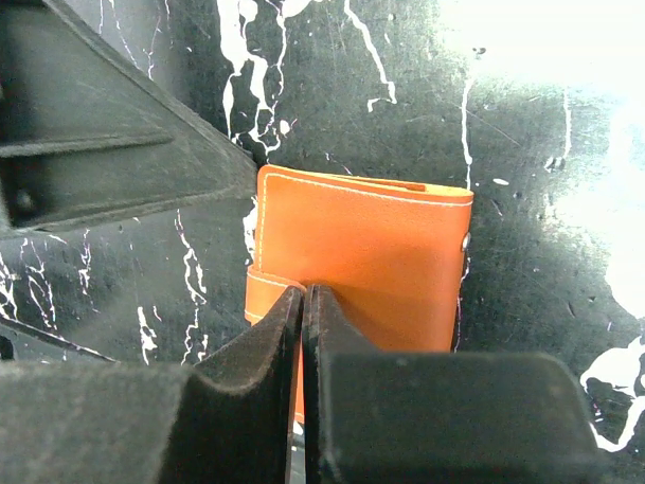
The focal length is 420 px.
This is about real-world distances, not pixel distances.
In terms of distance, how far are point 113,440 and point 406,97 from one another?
0.426 ft

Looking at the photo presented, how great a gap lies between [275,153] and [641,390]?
15.0 cm

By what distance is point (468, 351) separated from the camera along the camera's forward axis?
0.153 meters

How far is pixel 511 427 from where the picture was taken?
0.030 m

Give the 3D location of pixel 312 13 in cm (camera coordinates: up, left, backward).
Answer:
(7.7, 0.3, -14.1)

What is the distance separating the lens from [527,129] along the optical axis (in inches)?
4.88

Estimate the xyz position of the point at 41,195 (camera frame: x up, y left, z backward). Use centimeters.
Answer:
(1.4, 8.4, -12.4)

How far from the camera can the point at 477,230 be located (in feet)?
0.456

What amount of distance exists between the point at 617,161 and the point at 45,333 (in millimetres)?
325

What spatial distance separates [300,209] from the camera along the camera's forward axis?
146mm

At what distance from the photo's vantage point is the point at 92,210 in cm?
13.0

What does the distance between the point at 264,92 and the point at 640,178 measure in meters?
0.125

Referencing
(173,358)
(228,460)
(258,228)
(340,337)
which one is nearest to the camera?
(228,460)

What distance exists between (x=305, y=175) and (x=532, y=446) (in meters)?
0.121

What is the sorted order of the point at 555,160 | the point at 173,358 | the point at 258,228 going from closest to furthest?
1. the point at 555,160
2. the point at 258,228
3. the point at 173,358

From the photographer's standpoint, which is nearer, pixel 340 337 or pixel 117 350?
pixel 340 337

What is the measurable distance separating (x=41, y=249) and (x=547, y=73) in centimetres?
27.1

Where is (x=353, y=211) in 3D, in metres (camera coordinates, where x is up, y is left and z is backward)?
(0.010, -0.010, -0.137)

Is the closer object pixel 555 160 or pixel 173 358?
pixel 555 160

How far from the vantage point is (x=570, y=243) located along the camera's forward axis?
0.420ft

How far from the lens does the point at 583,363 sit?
5.38 inches

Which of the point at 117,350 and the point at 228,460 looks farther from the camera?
the point at 117,350

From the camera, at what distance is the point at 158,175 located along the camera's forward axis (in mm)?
138
